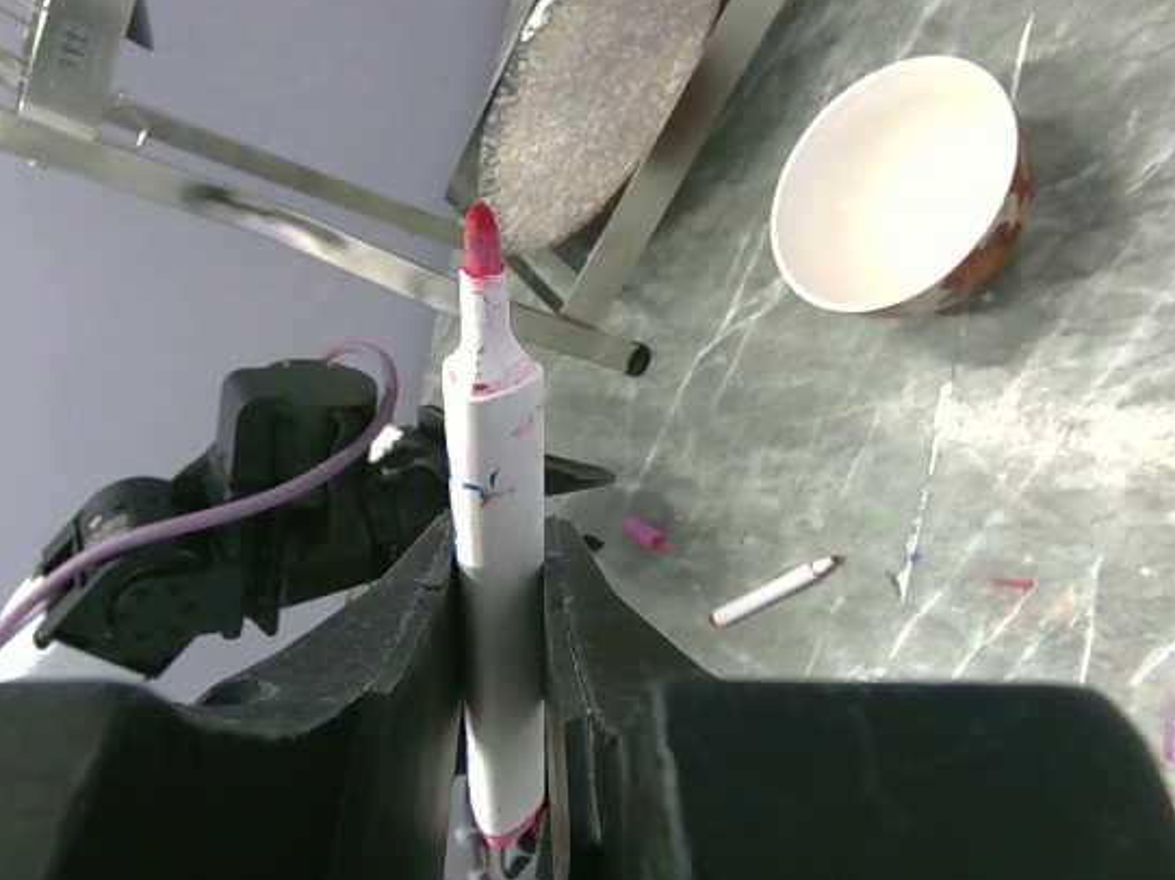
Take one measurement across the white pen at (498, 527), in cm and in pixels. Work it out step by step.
True size ≈ 1.2 cm
Edge pixels: (454, 527), (543, 527)
Size in the image = 543 − 454 = 89 px
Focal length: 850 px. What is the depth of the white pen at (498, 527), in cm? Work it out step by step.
Distance = focal length × true size / size in the image = 850 × 1.2 / 89 = 11.5 cm
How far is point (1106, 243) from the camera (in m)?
0.355
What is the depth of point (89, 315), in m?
0.670
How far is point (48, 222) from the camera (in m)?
0.645
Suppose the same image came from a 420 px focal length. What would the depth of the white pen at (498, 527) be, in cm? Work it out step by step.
Distance = focal length × true size / size in the image = 420 × 1.2 / 89 = 5.7 cm
